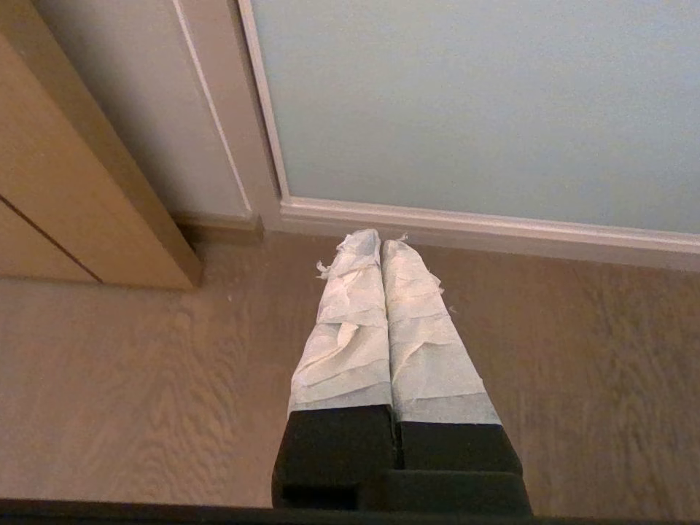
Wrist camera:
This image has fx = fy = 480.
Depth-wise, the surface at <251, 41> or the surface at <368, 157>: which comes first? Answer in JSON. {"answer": "surface at <251, 41>"}
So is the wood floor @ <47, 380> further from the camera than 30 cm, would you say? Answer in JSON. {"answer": true}
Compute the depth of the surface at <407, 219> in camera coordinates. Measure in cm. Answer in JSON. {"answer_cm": 76.5}
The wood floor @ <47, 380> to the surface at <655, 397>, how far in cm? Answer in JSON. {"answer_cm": 89.6}
